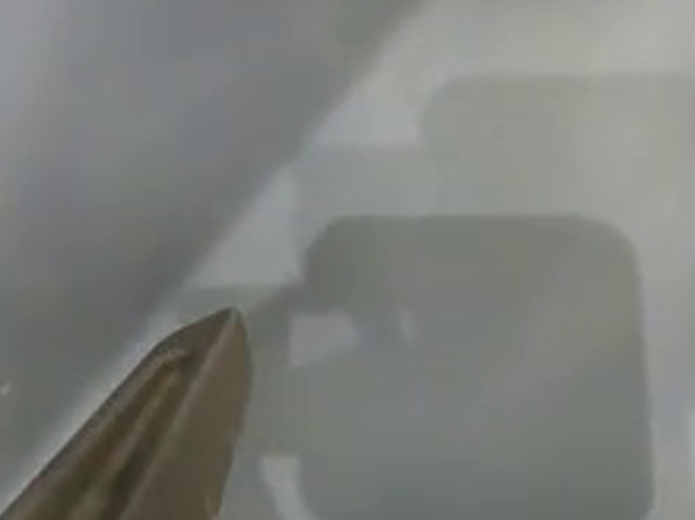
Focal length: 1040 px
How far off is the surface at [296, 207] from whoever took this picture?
Estimated at 17.1 centimeters.
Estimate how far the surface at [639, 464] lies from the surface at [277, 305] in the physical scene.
Roughly 6.1 centimeters in a straight line.
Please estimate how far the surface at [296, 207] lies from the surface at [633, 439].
6.5 centimeters
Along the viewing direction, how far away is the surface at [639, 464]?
Approximately 13.8 centimeters.
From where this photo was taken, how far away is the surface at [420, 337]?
It's roughly 15.6 centimeters from the lens.
